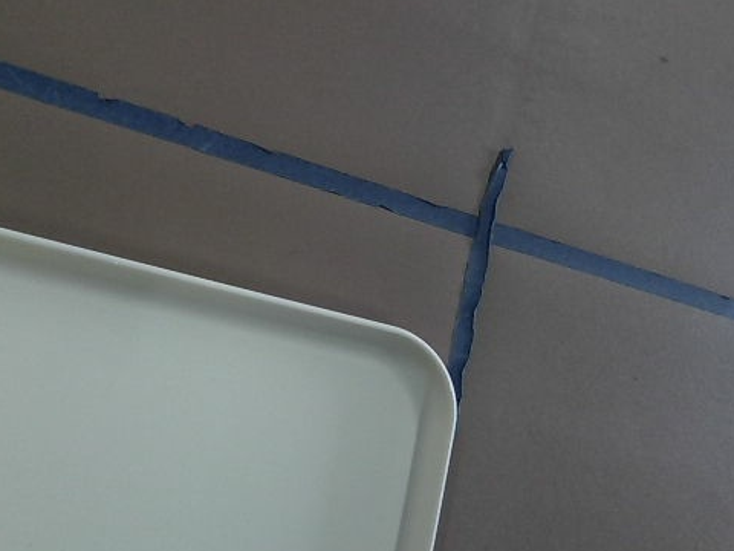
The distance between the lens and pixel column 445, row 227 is 31.2 cm.
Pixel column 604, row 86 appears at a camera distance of 34.9 cm.
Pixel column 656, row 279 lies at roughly 35.0 cm from the camera.
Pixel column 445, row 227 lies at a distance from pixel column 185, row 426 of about 13.7 cm.
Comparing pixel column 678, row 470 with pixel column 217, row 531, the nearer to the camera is pixel column 217, row 531.
